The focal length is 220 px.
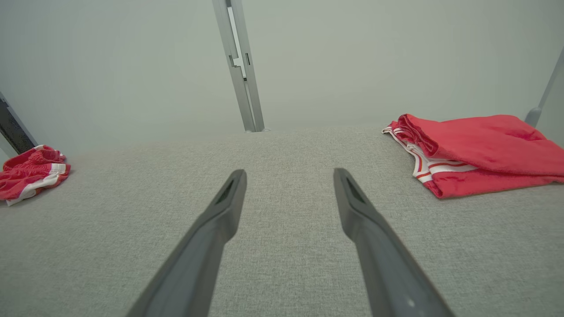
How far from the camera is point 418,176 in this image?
268 mm

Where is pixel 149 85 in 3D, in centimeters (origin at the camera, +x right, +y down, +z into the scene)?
(-46.3, -25.2, 75.8)

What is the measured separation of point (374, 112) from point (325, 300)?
0.69 m

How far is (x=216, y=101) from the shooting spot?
0.77 metres

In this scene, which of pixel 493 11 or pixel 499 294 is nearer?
pixel 499 294

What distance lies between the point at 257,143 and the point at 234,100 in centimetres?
40.7

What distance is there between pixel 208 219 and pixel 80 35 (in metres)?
0.98

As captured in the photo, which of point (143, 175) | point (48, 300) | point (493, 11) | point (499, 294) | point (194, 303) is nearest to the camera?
point (194, 303)

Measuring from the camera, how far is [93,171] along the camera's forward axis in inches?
16.36

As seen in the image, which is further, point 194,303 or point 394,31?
point 394,31

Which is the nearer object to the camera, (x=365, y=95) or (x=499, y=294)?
(x=499, y=294)

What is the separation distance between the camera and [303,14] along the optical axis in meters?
0.62

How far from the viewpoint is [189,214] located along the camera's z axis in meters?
0.27

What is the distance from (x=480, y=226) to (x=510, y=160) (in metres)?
0.11

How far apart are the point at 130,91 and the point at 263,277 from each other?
855mm

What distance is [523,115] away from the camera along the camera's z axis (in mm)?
701

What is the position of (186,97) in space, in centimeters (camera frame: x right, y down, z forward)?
(-33.6, -21.1, 77.1)

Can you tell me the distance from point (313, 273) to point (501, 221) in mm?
196

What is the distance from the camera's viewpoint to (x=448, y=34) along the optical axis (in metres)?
0.61

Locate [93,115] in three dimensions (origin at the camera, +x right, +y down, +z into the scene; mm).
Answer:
(-738, -165, 833)

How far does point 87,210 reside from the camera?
0.31 metres

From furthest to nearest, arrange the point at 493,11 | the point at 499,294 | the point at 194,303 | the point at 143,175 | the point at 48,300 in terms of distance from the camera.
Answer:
the point at 493,11 > the point at 143,175 > the point at 48,300 > the point at 499,294 > the point at 194,303

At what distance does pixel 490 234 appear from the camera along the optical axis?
0.20 m
